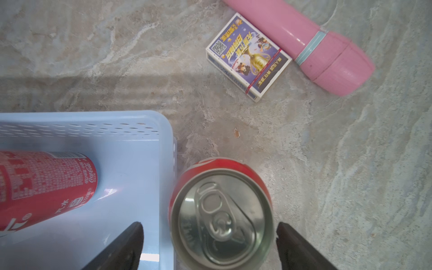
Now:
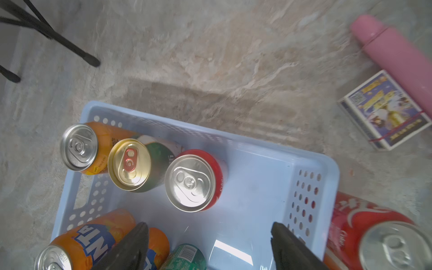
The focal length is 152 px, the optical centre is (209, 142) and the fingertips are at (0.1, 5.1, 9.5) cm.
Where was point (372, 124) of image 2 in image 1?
[238, 73]
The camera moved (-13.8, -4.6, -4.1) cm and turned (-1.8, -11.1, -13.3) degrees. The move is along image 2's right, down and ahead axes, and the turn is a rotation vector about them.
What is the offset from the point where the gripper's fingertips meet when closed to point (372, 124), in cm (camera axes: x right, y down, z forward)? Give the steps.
Match in image 1: (238, 73)
Lens distortion: small
Corrected for the turn = (238, 73) rotated by (1.8, 11.1, 13.3) degrees = (288, 75)
Shift in x = 288 - 372 = -84 px
Pixels from centre = 288 - 209 = 79 px
Depth = (focal length · move right - pixels from centre · move ahead) / shift = (152 · (-13.8) - 79 · (-4.1)) / (-84) = (-2097.6 - (-323.9)) / (-84) = -1773.7 / (-84) = 21.1 cm
Right of the camera = (x - centre x) · depth / focal length = (372 - 209) · 21.1 / 152 = 22.6 cm
Down from the camera = (y - centre y) · depth / focal length = (124 - 142) · 21.1 / 152 = -2.5 cm
From the fingertips = (right, down, depth) - fingertips = (22.6, -2.5, 21.1) - (0.1, 5.1, 9.5) = (22.5, -7.6, 11.6) cm
Between the fingers? no
